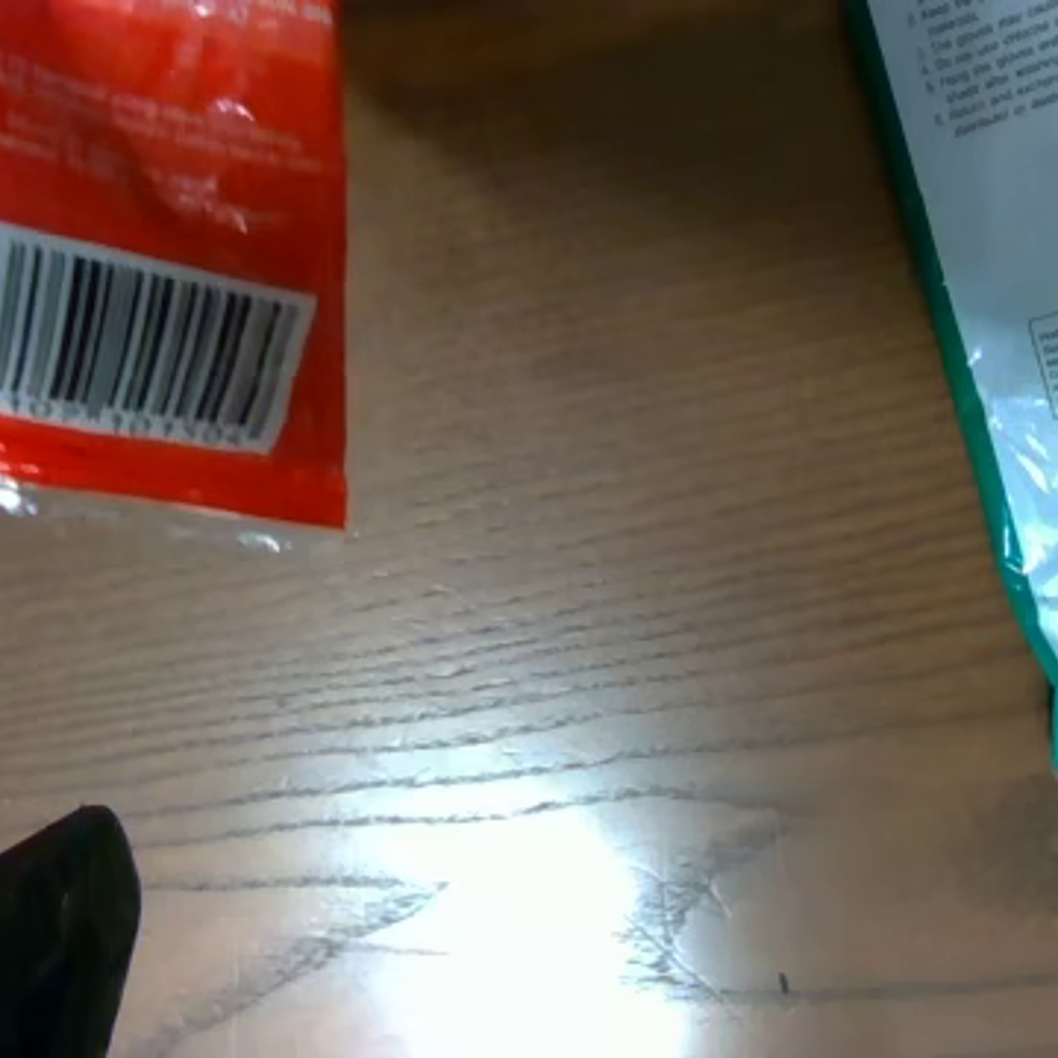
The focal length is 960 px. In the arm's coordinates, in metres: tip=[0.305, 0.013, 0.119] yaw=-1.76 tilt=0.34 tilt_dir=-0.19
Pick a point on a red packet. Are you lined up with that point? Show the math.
Red packet: pixel (4, 192)
Spot straight below the gripper: (596, 623)
Error right in the picture ≈ -0.060 m
Error up in the picture ≈ 0.068 m
Picture right, in the arm's axes = (cos(yaw), sin(yaw)) = (cos(-1.76), sin(-1.76)) = (-0.188, -0.982)
Picture up, in the arm's axes = (-sin(yaw), cos(yaw)) = (0.982, -0.188)
Move = error right × picture right + error up × picture up = -0.060 × (-0.188, -0.982) + 0.068 × (0.982, -0.188) = (0.078, 0.046) m
Target = tip + move = (0.305, 0.013) + (0.078, 0.046) = (0.383, 0.059) m
Length of the move = √(0.078² + 0.046²) = 0.091 m
Lined up (within 0.02 m)? 0.091 ≥ 0.02, so no
